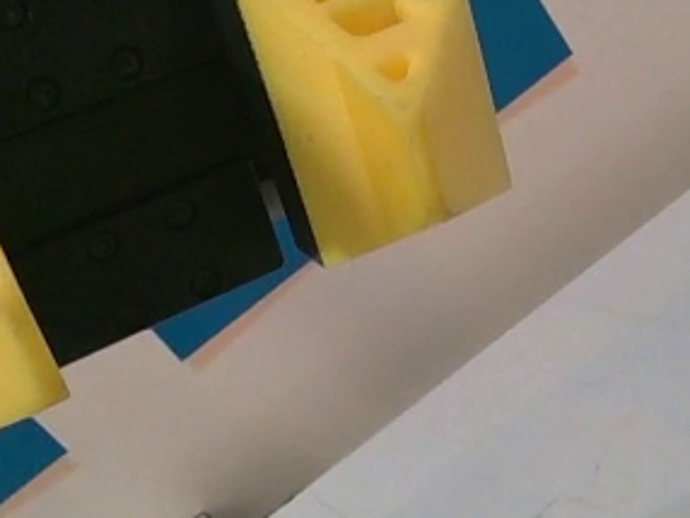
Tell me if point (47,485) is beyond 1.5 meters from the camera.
No.
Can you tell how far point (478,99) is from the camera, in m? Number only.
0.132
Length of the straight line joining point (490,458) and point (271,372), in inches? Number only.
8.9
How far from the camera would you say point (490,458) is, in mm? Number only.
664
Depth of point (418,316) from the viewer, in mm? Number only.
826
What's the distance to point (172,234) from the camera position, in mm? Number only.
182
